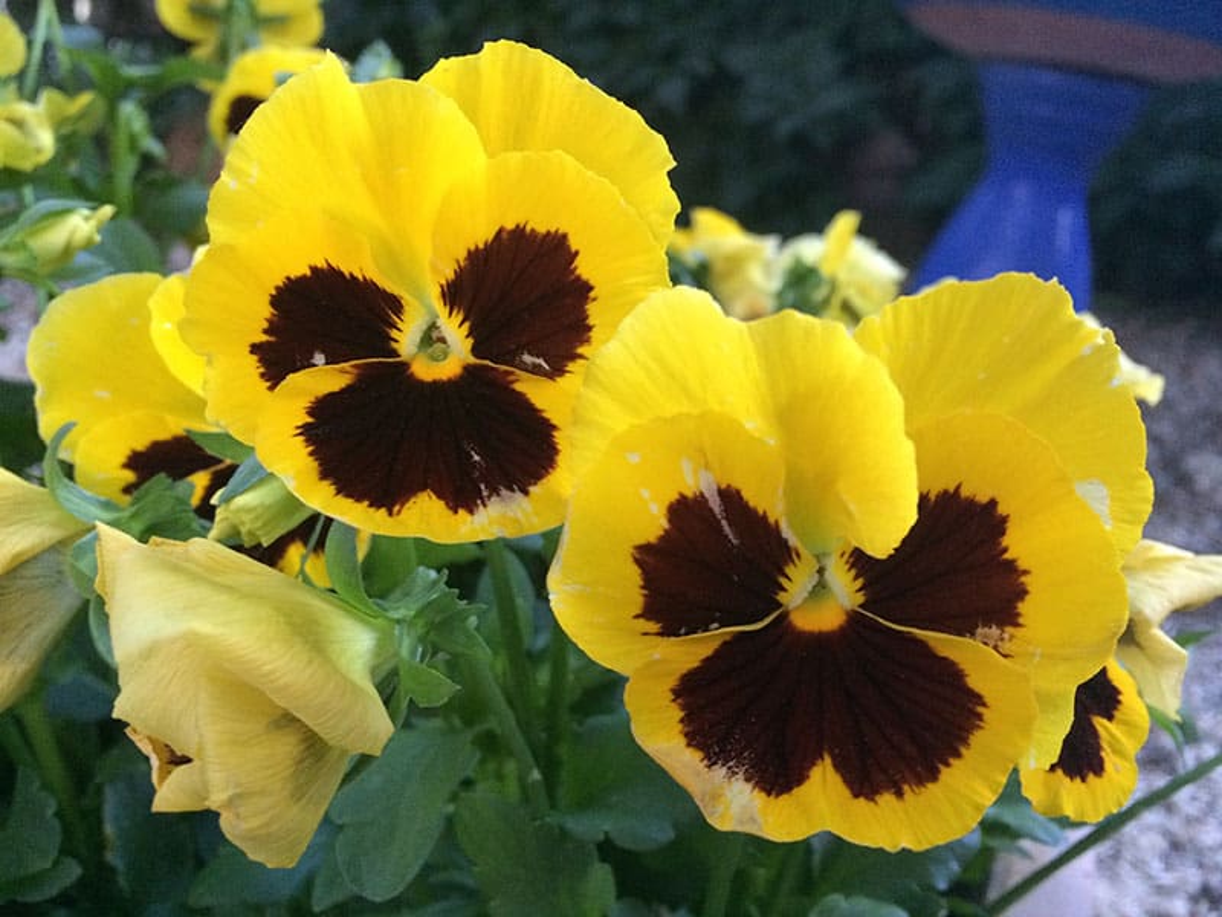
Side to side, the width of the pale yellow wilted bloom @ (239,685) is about 2.9 cm.
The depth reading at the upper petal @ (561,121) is 24.9 cm.
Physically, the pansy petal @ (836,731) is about 4.7 cm in length.
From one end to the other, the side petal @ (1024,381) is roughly 3.6 cm.
